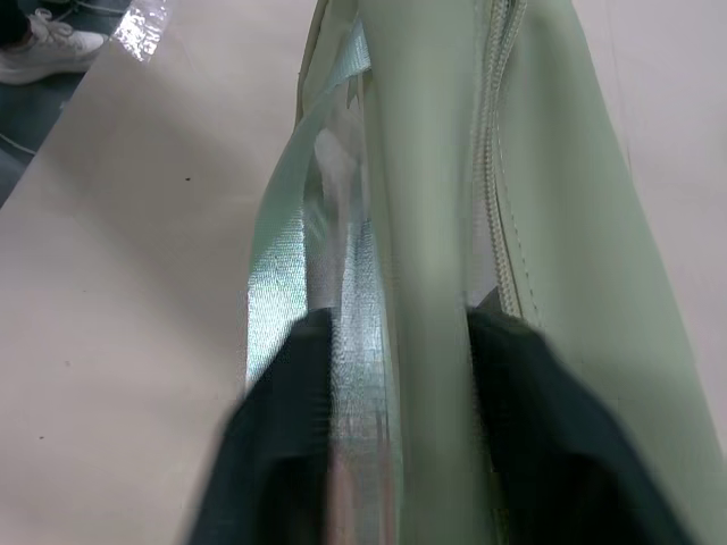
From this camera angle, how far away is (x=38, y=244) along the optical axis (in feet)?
0.680

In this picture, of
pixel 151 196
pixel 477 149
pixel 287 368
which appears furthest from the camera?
pixel 151 196

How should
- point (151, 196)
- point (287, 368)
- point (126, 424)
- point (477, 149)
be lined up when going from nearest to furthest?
point (287, 368), point (477, 149), point (126, 424), point (151, 196)

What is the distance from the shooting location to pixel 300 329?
0.081 meters

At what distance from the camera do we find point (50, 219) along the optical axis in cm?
21.4

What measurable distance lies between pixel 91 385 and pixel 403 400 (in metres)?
0.166

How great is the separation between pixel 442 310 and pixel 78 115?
0.808 ft

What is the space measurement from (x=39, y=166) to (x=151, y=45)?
102 mm

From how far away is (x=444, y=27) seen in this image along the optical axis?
9.7 cm

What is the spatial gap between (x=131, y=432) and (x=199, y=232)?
0.323 ft

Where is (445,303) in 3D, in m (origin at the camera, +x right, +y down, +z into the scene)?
(0.016, 0.006, 0.081)

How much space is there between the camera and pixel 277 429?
0.208ft

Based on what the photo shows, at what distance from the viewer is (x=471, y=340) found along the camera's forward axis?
3.23 inches

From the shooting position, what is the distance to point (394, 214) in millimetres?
87

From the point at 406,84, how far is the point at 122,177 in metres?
0.192

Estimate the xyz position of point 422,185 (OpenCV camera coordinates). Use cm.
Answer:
(1.3, -1.7, 8.7)

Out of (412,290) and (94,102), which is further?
(94,102)

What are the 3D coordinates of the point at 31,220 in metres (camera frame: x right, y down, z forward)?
(-0.154, -0.024, 0.211)

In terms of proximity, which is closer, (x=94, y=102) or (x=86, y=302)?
(x=86, y=302)

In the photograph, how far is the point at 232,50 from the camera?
0.284 m

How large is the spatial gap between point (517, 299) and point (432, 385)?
0.048 m

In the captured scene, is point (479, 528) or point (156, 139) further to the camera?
point (156, 139)

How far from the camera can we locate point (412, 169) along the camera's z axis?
88 mm
